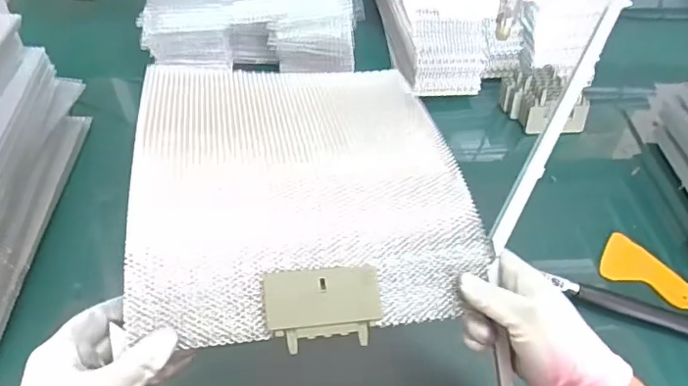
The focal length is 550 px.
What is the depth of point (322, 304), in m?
0.40
